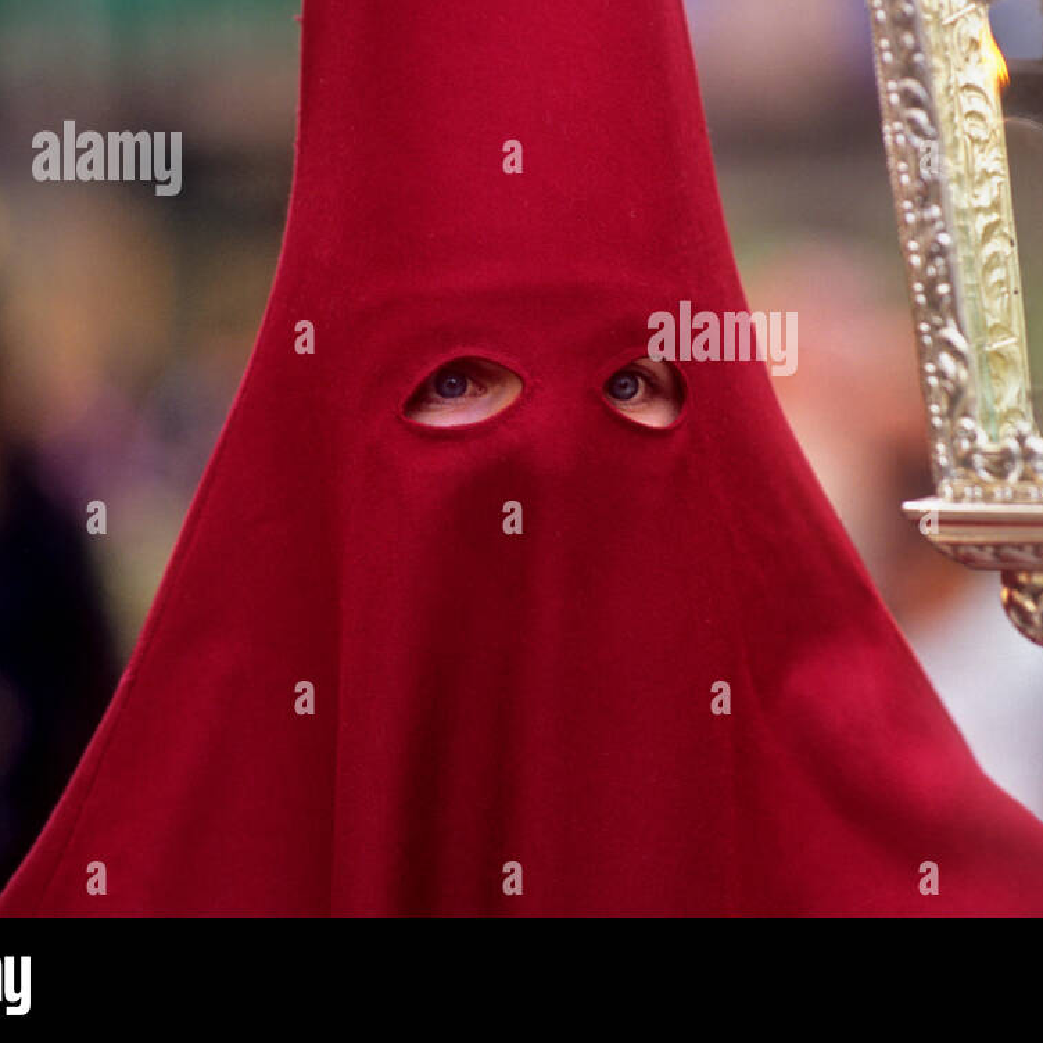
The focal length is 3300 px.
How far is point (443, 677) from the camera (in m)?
1.33
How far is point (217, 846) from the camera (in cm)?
134.9
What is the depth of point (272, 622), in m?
1.35
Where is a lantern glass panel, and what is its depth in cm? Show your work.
Position in the image: (1006, 193)
Endpoints: (988, 3), (1024, 432)
Span in pixels = √((1024 − 988)² + (432 − 3)²) = 431 px
Real span ≈ 16.2 cm
Distance from the camera = focal length × real span ÷ span in pixels = 3300 × 16.2 ÷ 431 = 124.0 cm
